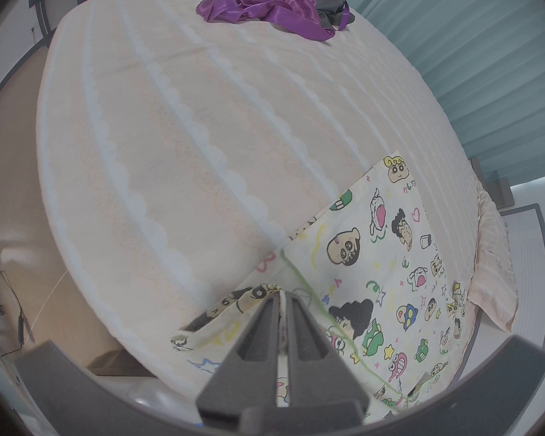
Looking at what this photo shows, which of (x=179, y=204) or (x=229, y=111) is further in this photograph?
(x=229, y=111)

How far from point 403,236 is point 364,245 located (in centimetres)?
8.9

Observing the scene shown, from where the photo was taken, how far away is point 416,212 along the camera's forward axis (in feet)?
0.702

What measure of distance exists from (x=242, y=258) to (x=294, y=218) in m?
0.059

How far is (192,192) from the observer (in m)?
0.127

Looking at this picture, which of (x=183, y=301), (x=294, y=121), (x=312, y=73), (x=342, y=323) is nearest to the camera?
(x=183, y=301)

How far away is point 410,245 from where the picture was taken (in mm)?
202

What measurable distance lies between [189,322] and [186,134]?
156 mm

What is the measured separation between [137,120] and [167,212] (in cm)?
9.6

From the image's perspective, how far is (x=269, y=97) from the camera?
0.164 meters

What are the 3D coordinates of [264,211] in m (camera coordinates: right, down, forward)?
(-0.007, -0.006, 0.145)

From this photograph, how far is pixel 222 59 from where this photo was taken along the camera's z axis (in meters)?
0.153

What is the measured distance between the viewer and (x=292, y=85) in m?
0.178

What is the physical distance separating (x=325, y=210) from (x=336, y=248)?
0.127ft

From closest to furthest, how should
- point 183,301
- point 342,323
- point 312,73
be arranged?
1. point 183,301
2. point 342,323
3. point 312,73

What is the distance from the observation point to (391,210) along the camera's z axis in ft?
0.643

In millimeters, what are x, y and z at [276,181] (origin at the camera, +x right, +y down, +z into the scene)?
(4, -33, 152)

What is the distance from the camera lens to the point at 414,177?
240mm

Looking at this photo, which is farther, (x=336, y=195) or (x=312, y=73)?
(x=312, y=73)

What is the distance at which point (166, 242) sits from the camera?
4.52 inches

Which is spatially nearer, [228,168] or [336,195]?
[228,168]

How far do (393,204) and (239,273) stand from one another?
0.216 meters

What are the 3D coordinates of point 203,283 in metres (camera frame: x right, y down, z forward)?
(-0.053, 0.050, 0.119)
